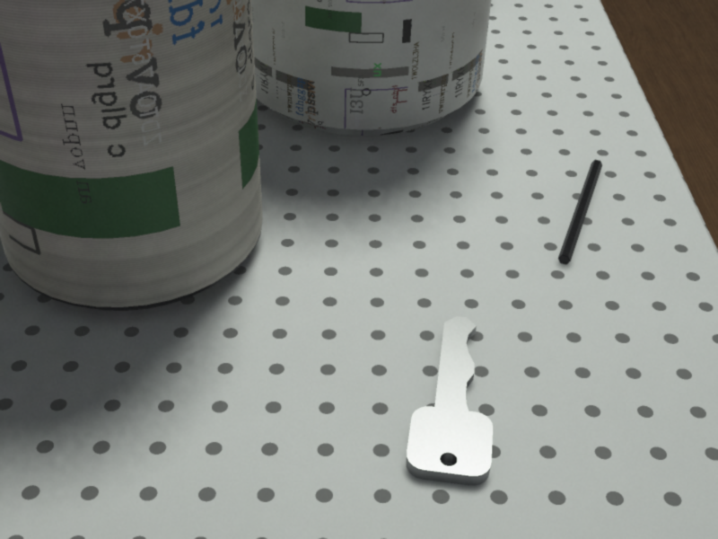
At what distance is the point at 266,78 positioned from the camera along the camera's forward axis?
32.5 cm

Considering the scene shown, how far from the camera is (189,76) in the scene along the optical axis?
22.0cm

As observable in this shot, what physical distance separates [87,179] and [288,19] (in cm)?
10.5

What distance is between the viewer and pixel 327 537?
20.5 centimetres

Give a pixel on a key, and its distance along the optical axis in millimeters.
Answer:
(451, 419), 227 millimeters

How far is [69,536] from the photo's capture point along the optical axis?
0.668ft

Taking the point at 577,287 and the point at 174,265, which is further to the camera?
the point at 577,287

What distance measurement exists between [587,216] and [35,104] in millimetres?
166

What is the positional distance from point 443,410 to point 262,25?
15.1 centimetres

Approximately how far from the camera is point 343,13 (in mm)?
296

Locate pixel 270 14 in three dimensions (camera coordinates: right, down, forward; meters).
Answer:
(-0.028, -0.082, 0.308)

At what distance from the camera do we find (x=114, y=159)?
0.22 m

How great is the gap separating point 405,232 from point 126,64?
0.351 ft

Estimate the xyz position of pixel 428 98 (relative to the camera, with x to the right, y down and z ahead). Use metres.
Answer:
(0.023, -0.057, 0.321)

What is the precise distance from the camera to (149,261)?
24.5 centimetres

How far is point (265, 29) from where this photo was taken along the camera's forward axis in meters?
0.31

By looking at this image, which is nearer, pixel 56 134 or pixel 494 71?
pixel 56 134

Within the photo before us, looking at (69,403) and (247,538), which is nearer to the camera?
(247,538)
